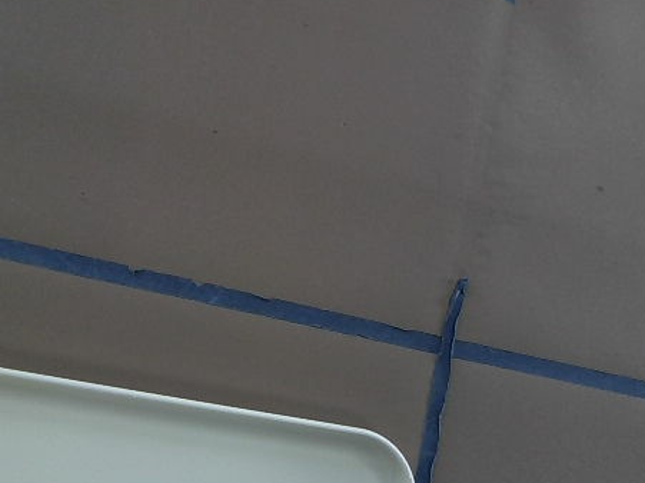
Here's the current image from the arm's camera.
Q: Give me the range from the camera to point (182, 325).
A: It's 12.8 inches away.
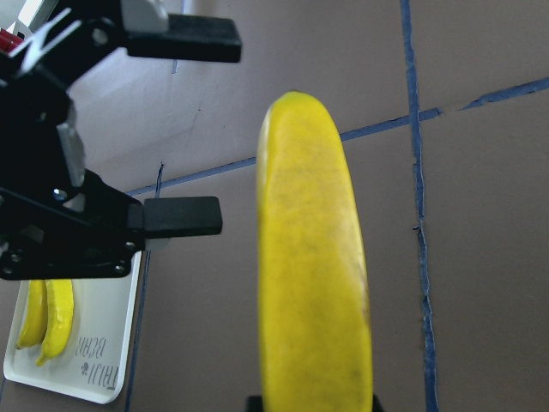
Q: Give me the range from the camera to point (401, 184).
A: It's 15.0 inches away.
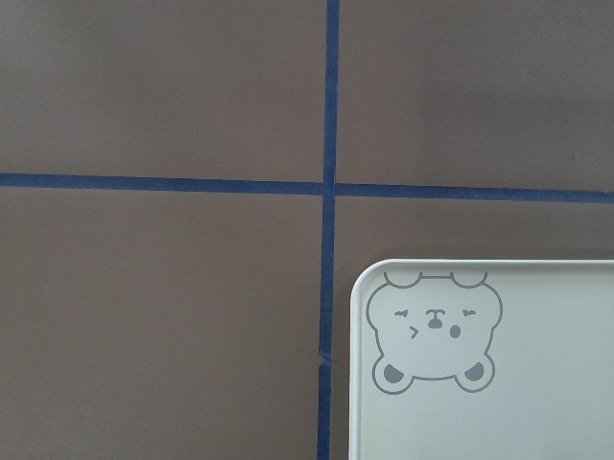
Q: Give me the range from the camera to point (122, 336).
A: It's 13.5 inches away.
